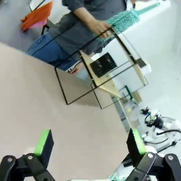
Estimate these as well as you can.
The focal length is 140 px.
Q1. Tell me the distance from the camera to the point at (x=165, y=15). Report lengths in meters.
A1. 2.30

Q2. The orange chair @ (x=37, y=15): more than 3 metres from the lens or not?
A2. Nope

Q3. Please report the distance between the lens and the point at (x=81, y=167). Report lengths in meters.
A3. 0.44

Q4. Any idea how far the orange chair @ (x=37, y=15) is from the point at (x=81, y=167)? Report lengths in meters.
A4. 2.08

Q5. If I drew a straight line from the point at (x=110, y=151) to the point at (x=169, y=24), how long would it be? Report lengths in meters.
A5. 3.19

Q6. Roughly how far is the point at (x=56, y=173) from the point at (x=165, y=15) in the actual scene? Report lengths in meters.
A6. 3.19

